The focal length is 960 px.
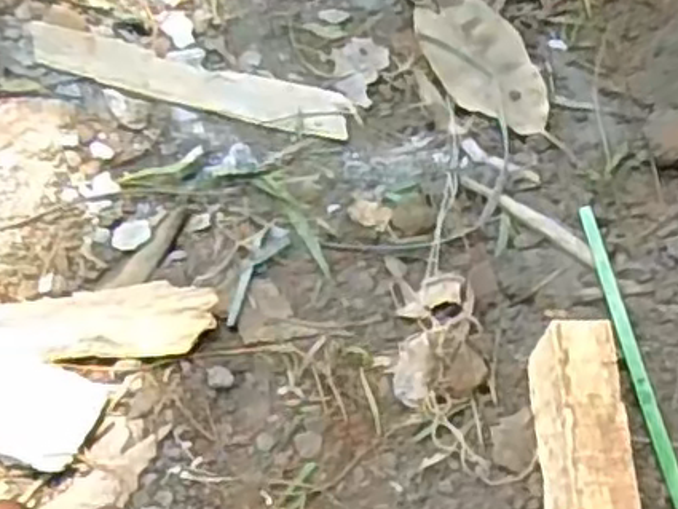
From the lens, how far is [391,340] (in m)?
0.556

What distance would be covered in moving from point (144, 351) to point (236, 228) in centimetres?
10.5

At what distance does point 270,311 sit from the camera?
0.566 meters

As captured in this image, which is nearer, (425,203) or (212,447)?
(212,447)

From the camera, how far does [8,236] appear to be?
571 mm

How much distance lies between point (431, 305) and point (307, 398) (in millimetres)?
93

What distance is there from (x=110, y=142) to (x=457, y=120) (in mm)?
228

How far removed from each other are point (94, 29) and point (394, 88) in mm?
212

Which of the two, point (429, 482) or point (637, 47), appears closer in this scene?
point (429, 482)

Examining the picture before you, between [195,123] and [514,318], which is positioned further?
[195,123]

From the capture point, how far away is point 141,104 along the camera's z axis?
0.641m

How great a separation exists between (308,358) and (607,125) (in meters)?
0.266

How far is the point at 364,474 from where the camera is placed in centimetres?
50.6

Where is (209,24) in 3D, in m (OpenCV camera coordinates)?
(-0.091, -0.162, 0.684)

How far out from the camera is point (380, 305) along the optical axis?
0.571 m

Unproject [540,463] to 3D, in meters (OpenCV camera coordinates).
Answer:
(0.105, 0.109, 0.494)

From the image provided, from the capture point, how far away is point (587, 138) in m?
0.640

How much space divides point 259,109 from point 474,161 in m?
0.149

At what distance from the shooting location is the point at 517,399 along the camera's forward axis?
52.5cm

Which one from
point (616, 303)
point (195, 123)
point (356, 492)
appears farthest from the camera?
point (195, 123)

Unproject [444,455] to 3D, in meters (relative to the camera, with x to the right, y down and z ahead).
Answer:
(0.056, 0.107, 0.504)

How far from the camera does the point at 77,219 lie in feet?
1.915

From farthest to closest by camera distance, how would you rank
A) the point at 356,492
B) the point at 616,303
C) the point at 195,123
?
the point at 195,123 > the point at 616,303 > the point at 356,492
